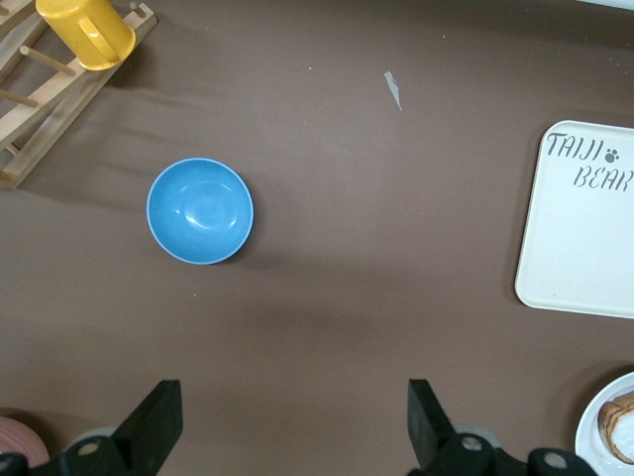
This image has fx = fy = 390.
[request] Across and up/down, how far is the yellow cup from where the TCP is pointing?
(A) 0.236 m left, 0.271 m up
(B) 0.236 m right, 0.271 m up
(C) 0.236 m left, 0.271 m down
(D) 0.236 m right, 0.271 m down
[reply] (A)
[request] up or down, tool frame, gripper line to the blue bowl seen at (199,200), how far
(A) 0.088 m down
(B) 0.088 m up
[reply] (B)
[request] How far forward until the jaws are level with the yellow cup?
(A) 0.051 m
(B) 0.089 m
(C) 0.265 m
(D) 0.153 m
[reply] (C)
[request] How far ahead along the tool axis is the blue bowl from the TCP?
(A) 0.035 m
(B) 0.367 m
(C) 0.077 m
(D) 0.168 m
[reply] (B)
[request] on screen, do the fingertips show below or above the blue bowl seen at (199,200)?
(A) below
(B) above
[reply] (A)
